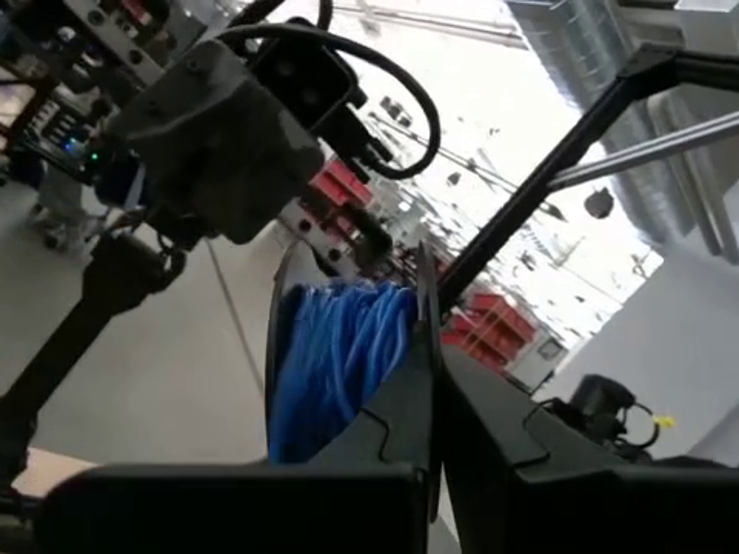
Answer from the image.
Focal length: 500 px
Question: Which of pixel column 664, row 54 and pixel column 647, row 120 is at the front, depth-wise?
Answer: pixel column 664, row 54

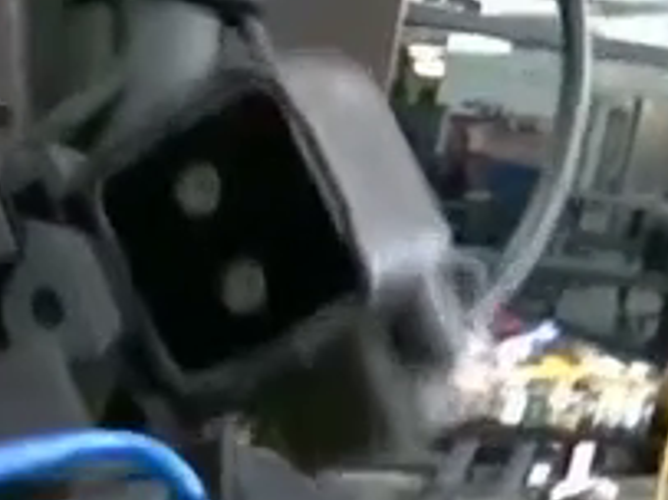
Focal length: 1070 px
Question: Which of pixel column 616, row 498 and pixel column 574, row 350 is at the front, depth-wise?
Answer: pixel column 574, row 350

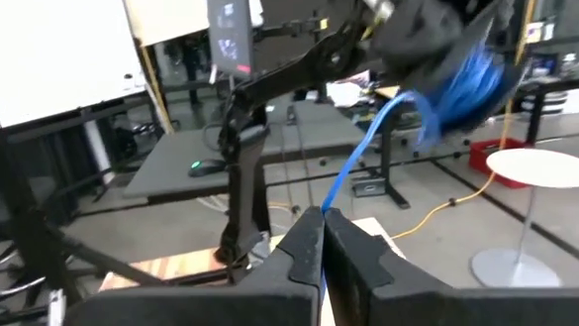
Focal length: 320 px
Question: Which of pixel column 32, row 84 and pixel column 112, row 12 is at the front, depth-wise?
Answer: pixel column 32, row 84

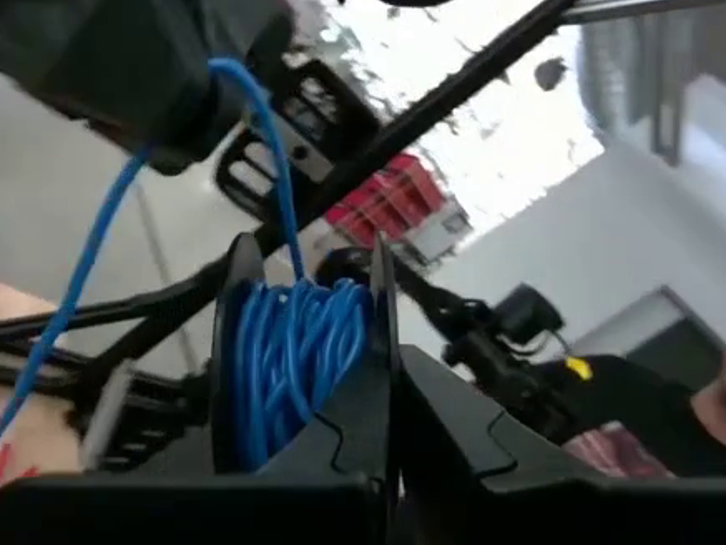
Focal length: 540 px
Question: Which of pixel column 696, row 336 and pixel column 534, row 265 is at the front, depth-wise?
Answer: pixel column 696, row 336

